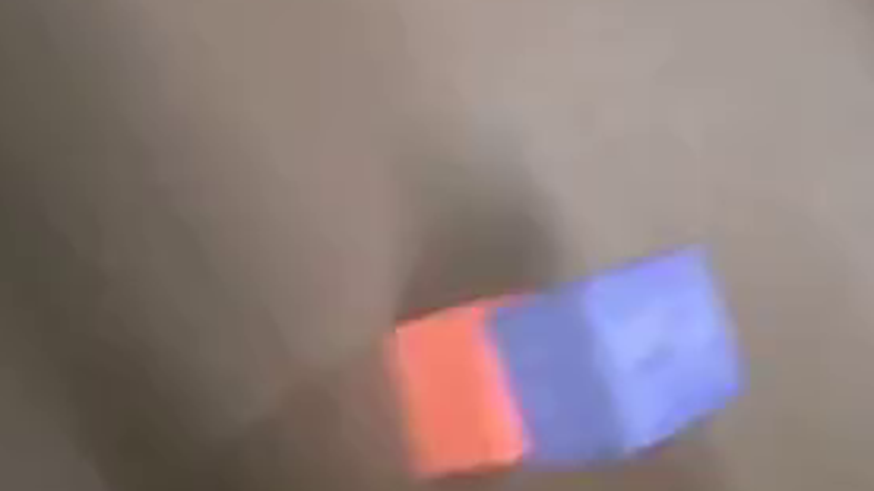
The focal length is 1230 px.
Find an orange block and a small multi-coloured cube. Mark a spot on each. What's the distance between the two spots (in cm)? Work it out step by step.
Orange block: at (463, 426), depth ~ 47.5 cm
Small multi-coloured cube: at (581, 372), depth ~ 42.5 cm
Gap across the image ~ 5.1 cm
Depth gap = 47.5 - 42.5 = 5.0 cm
Straight-line distance = sqrt(gap across the image**2 + depth gap**2) = sqrt(5.1**2 + 5.0**2) = 7.1 cm
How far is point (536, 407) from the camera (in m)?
0.45
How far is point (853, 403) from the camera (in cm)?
66.5
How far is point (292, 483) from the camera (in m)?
0.46
